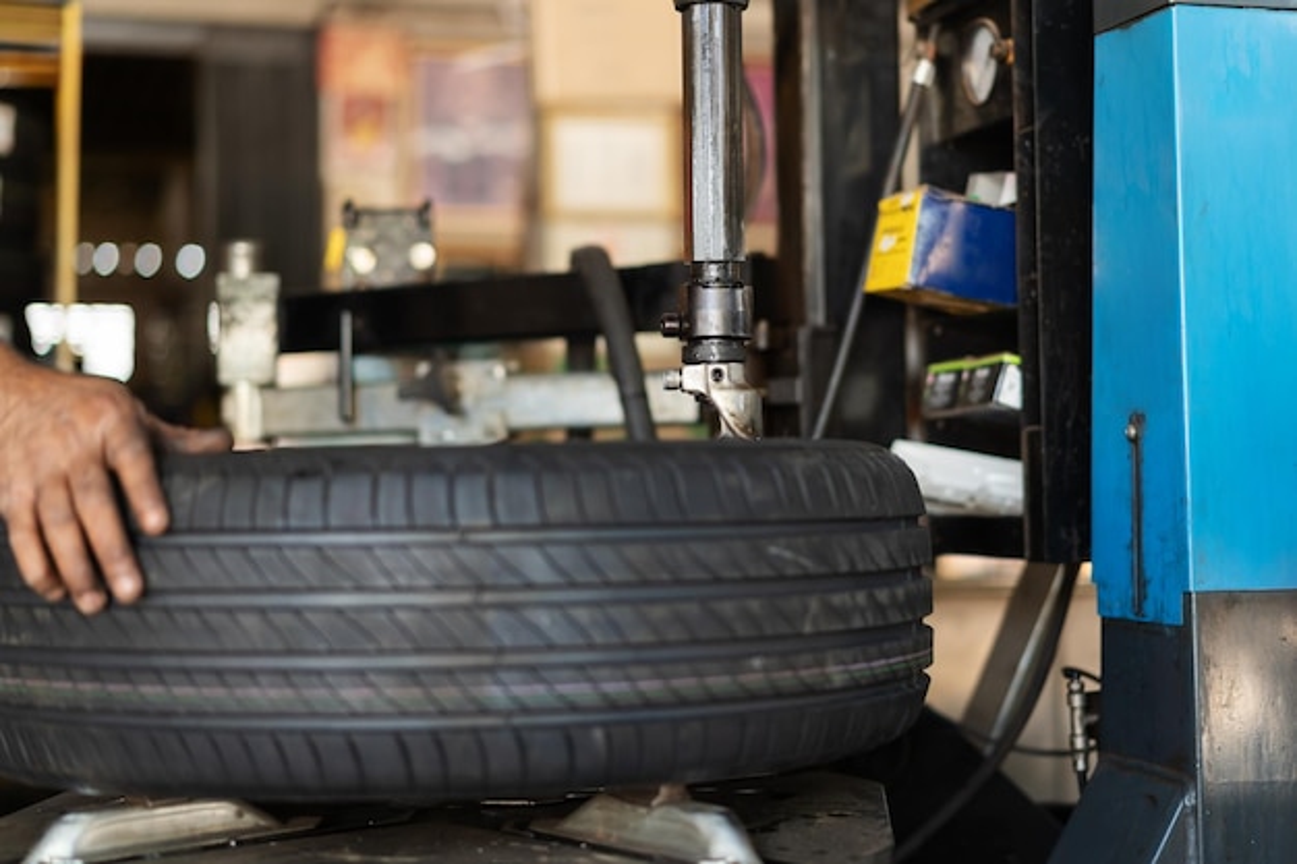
(1) How much is the width of the cardboard box at pixel 943,251?
Solution: About 0.13 m.
